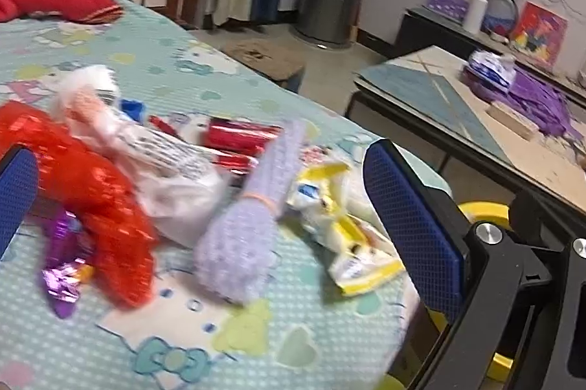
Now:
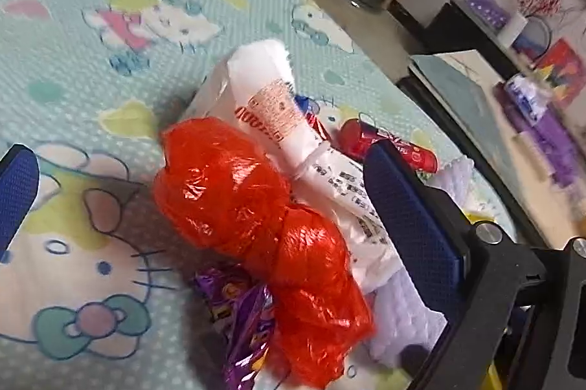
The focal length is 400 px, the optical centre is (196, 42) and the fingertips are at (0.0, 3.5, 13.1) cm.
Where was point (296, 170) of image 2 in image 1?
[106, 143]
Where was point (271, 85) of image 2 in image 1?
[81, 88]
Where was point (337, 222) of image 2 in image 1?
[136, 172]
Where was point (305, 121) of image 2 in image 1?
[111, 109]
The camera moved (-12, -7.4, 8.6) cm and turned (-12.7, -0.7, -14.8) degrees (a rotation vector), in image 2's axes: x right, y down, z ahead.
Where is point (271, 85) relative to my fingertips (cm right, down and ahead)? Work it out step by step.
In image 1: (81, 88)
Lens distortion: small
With the camera's turn undone = (81, 88) rotated by (12.7, 0.7, 14.8) degrees = (89, -31)
Disparity in x = 89 - 271 = -182 px
Pixels from centre = 89 - 196 = -107 px
Depth = (focal length · move right - pixels from centre · move ahead) / disparity = (400 · (-12) - (-107) · 8.6) / (-182) = (-4800 - (-920.2)) / (-182) = -3879.8 / (-182) = 21.3 cm
Right of the camera = (x - centre x) · depth / focal length = (271 - 196) · 21.3 / 400 = 4.0 cm
Down from the camera = (y - centre y) · depth / focal length = (85 - 42) · 21.3 / 400 = 2.3 cm
From the fingertips = (right, down, depth) - fingertips = (4.0, 2.3, 21.3) - (0.0, 3.5, 13.1) = (4.0, -1.2, 8.2) cm
Between the fingers? no
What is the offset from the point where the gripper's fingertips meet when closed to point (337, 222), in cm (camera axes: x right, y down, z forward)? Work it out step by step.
In image 1: (136, 172)
Lens distortion: too large to triangulate
Depth ≈ 17.0 cm
Right of the camera ≈ 6.8 cm
Down from the camera ≈ 8.7 cm
From the fingertips = (right, down, depth) - fingertips = (6.8, 8.7, 17.0) - (0.0, 3.5, 13.1) = (6.8, 5.2, 3.9) cm
Between the fingers? no
